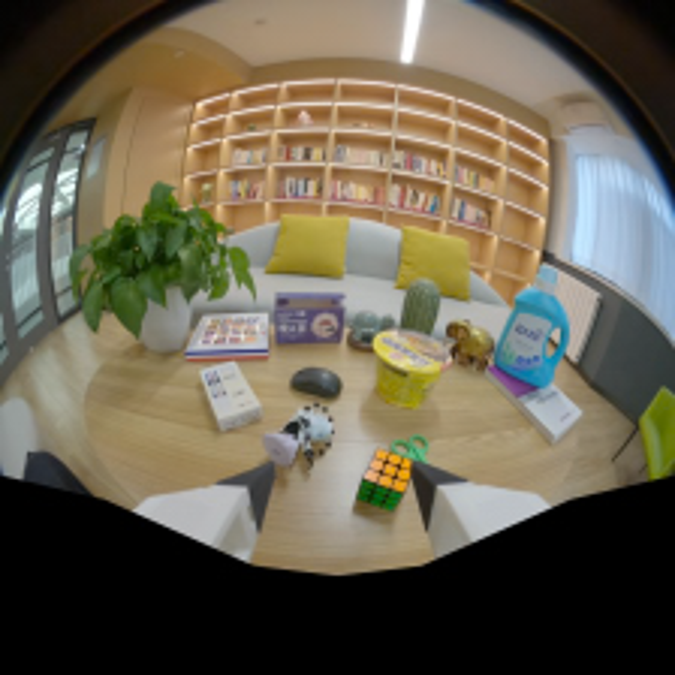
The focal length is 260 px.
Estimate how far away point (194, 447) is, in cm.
32.8
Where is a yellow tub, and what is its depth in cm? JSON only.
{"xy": [411, 369], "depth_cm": 39.6}
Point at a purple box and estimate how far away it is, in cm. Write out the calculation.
Pixel: (308, 317)
Edge pixels: (275, 317), (342, 317)
Size in the image = 342 - 275 = 67 px
Physical size ≈ 15.3 cm
Distance from the camera = focal length × physical size / size in the image = 260 × 15.3 / 67 = 59.4 cm
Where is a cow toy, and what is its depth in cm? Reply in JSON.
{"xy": [308, 432], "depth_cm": 34.4}
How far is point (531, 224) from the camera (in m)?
2.023
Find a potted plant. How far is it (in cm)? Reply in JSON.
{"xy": [152, 272], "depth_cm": 37.4}
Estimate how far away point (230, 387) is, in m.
0.426
